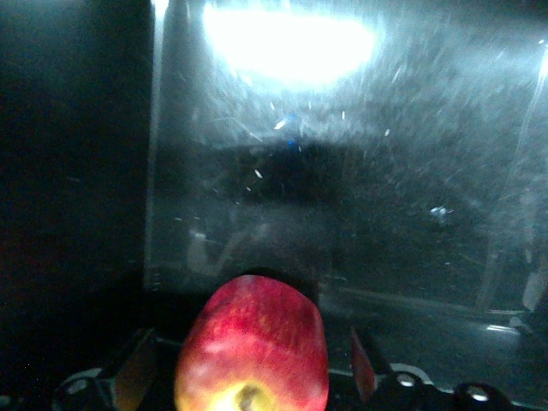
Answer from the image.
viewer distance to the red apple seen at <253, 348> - 13.5 centimetres.
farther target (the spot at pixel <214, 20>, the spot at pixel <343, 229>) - The spot at pixel <343, 229>.
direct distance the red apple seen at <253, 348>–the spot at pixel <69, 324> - 7.7 centimetres.
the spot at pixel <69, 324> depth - 13.6 centimetres.
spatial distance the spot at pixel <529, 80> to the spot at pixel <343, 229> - 10.5 centimetres.
